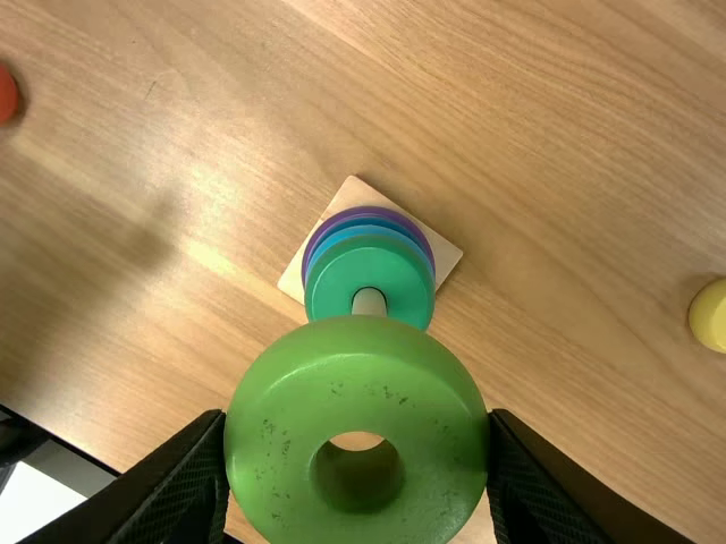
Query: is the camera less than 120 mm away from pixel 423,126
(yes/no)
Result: no
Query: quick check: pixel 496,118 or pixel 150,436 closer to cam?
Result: pixel 496,118
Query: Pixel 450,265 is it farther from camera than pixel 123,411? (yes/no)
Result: no
